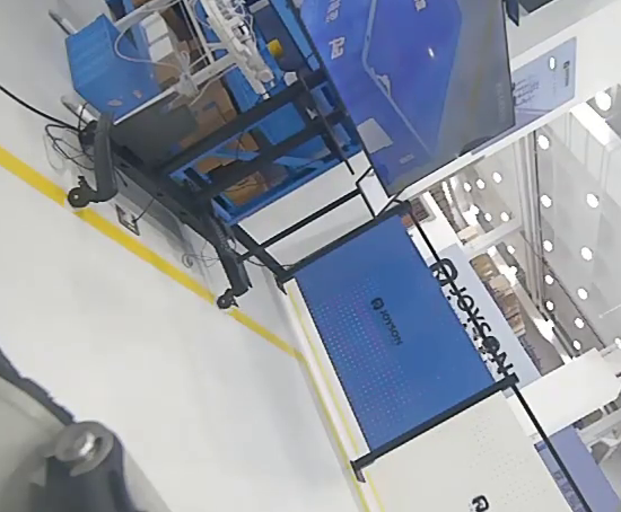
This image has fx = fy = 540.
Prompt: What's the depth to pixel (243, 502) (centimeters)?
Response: 196.6 centimeters

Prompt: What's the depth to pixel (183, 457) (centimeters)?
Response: 181.3 centimeters

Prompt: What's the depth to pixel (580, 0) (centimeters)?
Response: 300.1 centimeters

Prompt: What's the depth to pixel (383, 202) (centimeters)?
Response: 360.3 centimeters

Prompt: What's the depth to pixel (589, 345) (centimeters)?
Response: 608.7 centimeters

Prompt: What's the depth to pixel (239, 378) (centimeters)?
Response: 256.2 centimeters

